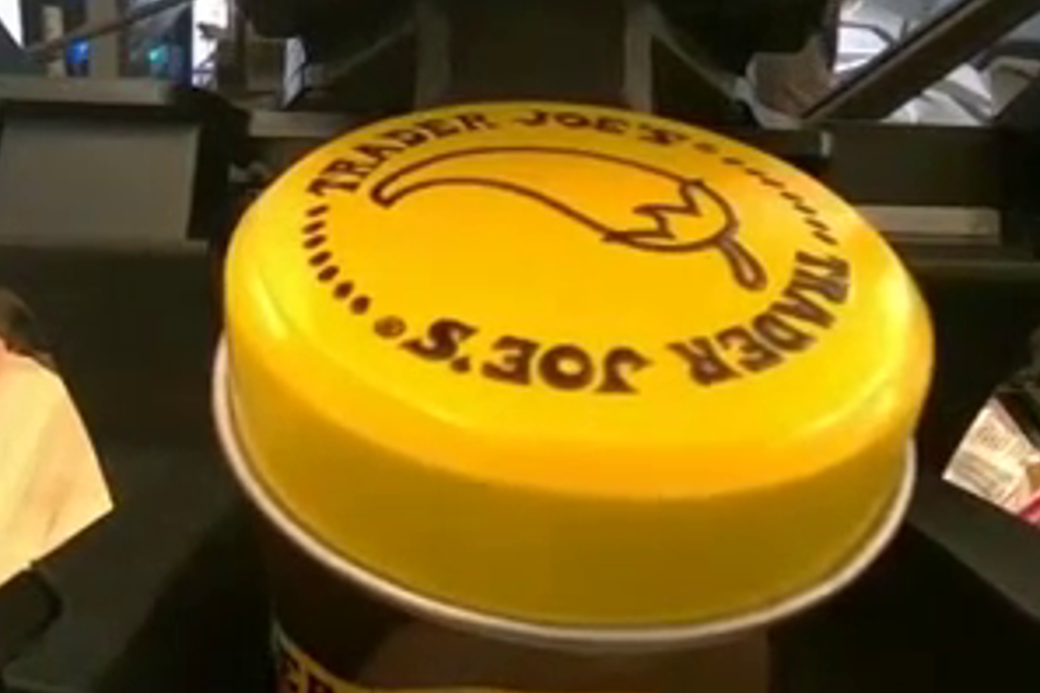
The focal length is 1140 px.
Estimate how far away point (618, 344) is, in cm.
6.8
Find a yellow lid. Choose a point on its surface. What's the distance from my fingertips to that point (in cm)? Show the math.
Where the fingertips would meet: at (543, 482), depth ≈ 11.0 cm
Yellow lid: at (583, 327), depth ≈ 6.9 cm
Forward = object depth - fingertip depth = 6.9 - 11.0 = -4.1 cm
Right of the fingertips ≈ -0.1 cm
Down from the fingertips ≈ -1.6 cm
Total distance = sqrt(forward^2 + right^2 + down^2) = sqrt((-4.1)^2 + (-0.1)^2 + (-1.6)^2) = 4.4 cm
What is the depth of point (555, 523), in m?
0.062
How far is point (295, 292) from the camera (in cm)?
7.1
